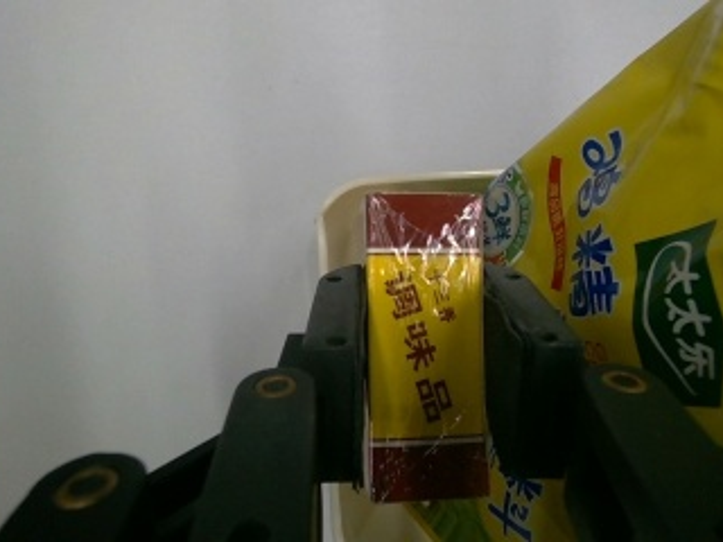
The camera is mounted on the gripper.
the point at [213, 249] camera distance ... 9.6 in
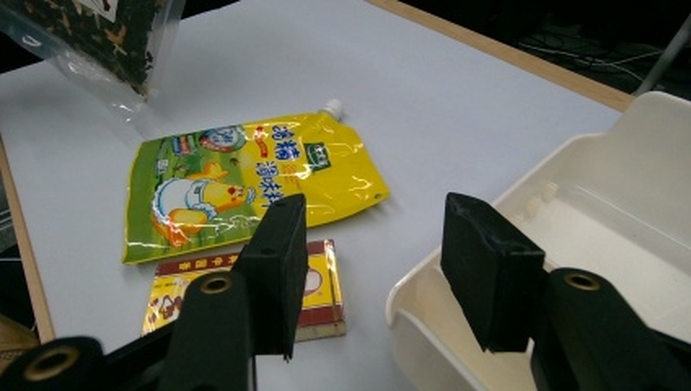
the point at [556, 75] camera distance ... 17.2 in
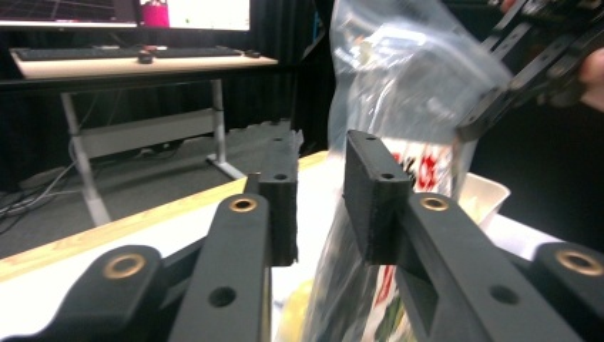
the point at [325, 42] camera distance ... 56.7 in
